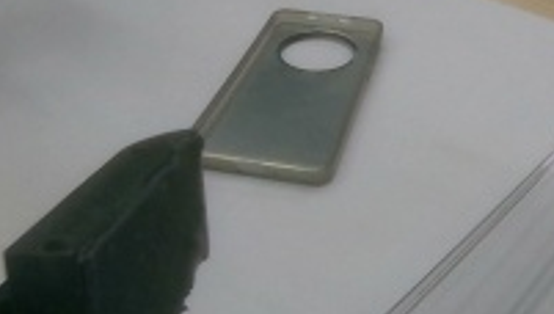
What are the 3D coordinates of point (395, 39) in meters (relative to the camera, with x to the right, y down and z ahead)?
(0.084, -0.083, 0.415)

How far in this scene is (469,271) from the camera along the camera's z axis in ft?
0.54

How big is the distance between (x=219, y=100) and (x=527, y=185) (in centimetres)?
21.8

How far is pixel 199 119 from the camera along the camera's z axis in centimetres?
34.4

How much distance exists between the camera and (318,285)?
24.8 cm

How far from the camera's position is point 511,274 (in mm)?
205

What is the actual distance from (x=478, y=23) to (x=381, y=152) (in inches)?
7.14

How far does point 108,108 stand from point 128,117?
0.052 feet

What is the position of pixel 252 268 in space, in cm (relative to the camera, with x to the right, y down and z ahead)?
(-0.9, 4.6, 25.8)

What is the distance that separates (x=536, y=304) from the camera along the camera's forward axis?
0.730 ft

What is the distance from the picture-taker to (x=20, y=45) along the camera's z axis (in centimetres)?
42.6

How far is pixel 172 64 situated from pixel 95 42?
6.6 centimetres

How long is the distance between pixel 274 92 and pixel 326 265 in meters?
0.14

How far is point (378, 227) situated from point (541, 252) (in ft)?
0.24

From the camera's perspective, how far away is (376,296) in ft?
0.79

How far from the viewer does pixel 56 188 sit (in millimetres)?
309

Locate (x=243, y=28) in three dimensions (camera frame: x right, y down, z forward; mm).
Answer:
(-22, -93, 437)

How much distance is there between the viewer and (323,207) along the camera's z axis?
0.28 metres
